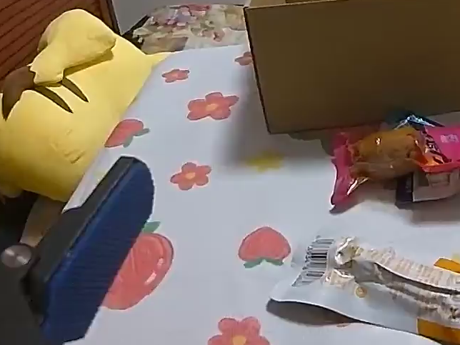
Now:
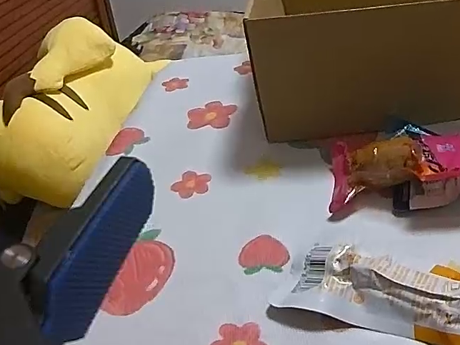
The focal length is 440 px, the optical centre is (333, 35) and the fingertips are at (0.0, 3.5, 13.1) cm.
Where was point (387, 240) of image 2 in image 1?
[390, 232]
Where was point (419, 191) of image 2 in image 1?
[423, 182]
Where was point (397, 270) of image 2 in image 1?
[400, 263]
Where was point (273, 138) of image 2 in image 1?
[274, 129]
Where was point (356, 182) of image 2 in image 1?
[358, 173]
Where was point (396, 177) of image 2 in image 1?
[399, 168]
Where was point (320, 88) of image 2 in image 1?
[322, 77]
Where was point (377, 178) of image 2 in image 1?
[380, 169]
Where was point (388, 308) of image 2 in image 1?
[391, 302]
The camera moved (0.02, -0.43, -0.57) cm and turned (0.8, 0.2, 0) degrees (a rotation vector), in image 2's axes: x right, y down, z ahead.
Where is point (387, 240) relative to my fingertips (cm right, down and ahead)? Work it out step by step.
In image 1: (390, 232)
Lens distortion: too large to triangulate
Estimated depth ≈ 27.6 cm
Right of the camera ≈ 3.7 cm
Down from the camera ≈ 14.0 cm
Offset = (right, down, depth) − fingertips = (3.7, 14.0, 27.6) − (0.0, 3.5, 13.1) = (3.7, 10.5, 14.5) cm
Between the fingers? no
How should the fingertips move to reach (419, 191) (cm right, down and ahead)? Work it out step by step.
In image 1: (423, 182)
Lens distortion: too large to triangulate
Estimated depth ≈ 29.1 cm
Right of the camera ≈ 6.1 cm
Down from the camera ≈ 10.9 cm
Offset = (right, down, depth) − fingertips = (6.1, 10.9, 29.1) − (0.0, 3.5, 13.1) = (6.1, 7.4, 16.0) cm
Between the fingers? no
